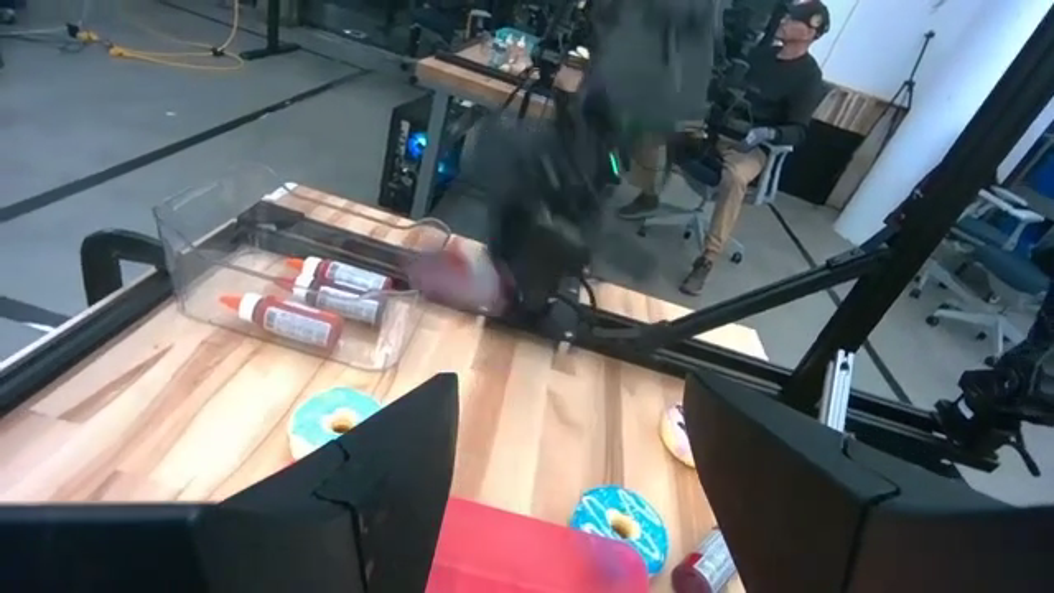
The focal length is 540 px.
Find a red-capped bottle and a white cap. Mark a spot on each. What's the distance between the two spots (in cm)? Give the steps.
Red-capped bottle: at (305, 323), depth ≈ 51.9 cm
White cap: at (251, 298), depth ≈ 51.9 cm
Difference in the image plane ≈ 5.9 cm
Depth difference = 51.9 − 51.9 = 0.0 cm
Straight-line distance = √(difference in the image plane² + depth difference²) = √(5.9² + 0.0²) = 5.9 cm
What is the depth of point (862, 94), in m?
3.698
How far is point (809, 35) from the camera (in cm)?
267.7
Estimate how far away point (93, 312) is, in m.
0.476
